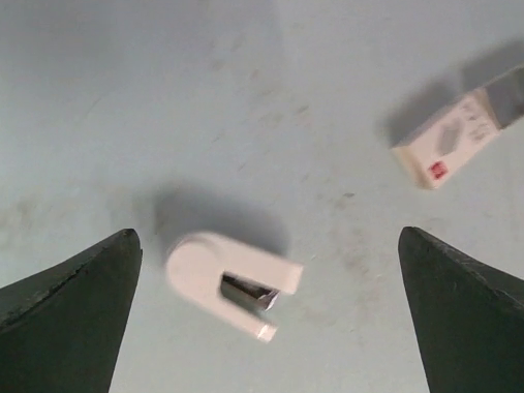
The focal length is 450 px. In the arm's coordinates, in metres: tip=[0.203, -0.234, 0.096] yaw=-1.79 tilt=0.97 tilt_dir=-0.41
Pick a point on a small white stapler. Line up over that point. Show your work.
Small white stapler: at (233, 283)
Going straight down, the gripper lands at: (225, 229)
Error right in the image ≈ 0.001 m
Error up in the image ≈ -0.025 m
Image right, in the arm's axes = (cos(yaw), sin(yaw)) = (cos(-1.79), sin(-1.79)) = (-0.217, -0.976)
Image up, in the arm's axes = (-sin(yaw), cos(yaw)) = (0.976, -0.217)
Move = error right × image right + error up × image up = 0.001 × (-0.217, -0.976) + (-0.025) × (0.976, -0.217) = (-0.025, 0.004) m
Target = tip + move = (0.203, -0.234) + (-0.025, 0.004) = (0.178, -0.230) m
Length of the move = √((-0.025)² + 0.004²) = 0.025 m
Lined up before moving (within 0.02 m)? 0.025 ≥ 0.02, so no
